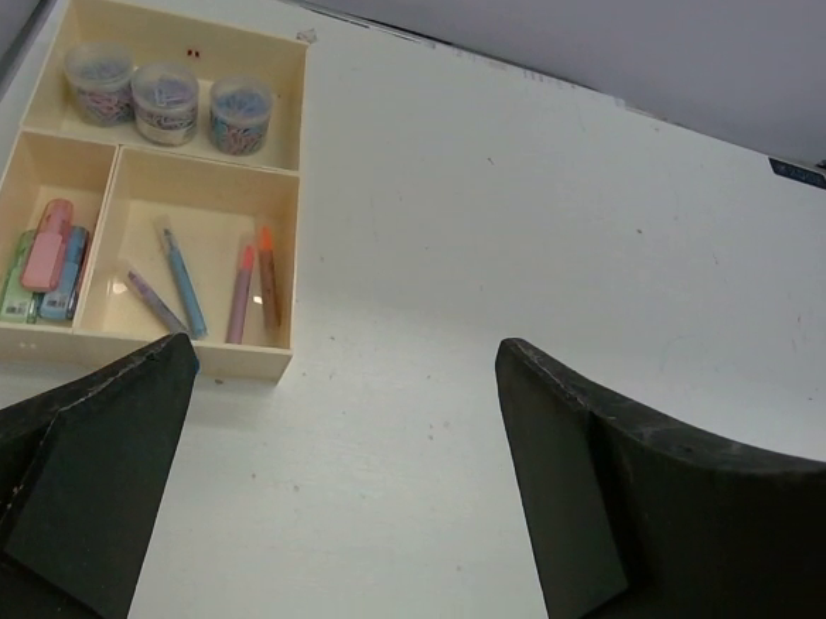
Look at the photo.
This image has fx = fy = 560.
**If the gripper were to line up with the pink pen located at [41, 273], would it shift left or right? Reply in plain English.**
Left!

